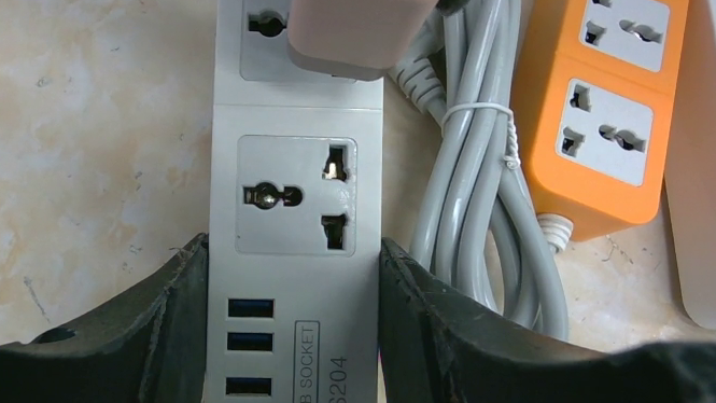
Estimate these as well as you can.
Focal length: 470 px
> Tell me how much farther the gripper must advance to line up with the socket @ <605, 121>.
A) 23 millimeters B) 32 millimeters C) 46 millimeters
C)
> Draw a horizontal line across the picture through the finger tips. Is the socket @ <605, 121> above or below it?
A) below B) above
B)
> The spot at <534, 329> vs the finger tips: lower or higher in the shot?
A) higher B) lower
B)
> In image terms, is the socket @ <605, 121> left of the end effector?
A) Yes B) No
B)
